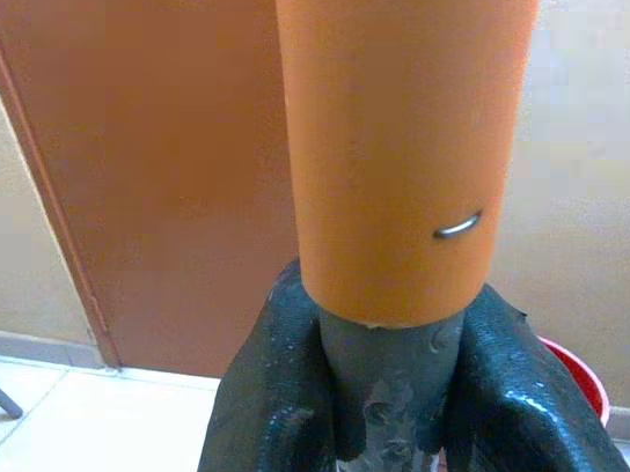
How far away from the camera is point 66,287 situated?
106.2 centimetres

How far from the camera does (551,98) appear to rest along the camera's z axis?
66.2 cm

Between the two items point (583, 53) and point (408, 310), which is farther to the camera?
point (583, 53)

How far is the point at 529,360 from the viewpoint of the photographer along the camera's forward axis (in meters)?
0.061

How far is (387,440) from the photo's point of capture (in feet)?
0.229

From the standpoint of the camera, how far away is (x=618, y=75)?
24.83 inches

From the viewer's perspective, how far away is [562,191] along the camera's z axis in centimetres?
72.0

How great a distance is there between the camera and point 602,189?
27.73 inches

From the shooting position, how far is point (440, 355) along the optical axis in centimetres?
6.1

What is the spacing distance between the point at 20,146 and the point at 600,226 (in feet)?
3.450

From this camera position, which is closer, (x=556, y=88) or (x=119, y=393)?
(x=556, y=88)

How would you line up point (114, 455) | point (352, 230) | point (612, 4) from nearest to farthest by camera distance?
point (352, 230) < point (612, 4) < point (114, 455)

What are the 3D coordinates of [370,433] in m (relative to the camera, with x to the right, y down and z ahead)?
(0.008, 0.030, 0.070)

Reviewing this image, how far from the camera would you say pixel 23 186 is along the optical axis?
3.174 feet

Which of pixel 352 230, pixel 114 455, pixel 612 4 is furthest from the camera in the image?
pixel 114 455

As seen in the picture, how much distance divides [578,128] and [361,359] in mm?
739

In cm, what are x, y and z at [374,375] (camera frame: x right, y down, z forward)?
(0.8, 1.9, 6.2)

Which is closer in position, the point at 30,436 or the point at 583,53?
the point at 583,53

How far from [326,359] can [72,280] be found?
3.658 feet

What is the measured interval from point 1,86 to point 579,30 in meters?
0.959

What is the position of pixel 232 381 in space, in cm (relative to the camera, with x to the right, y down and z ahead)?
(-1.1, 2.0, 6.3)

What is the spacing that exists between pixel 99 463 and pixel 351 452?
1.055 m
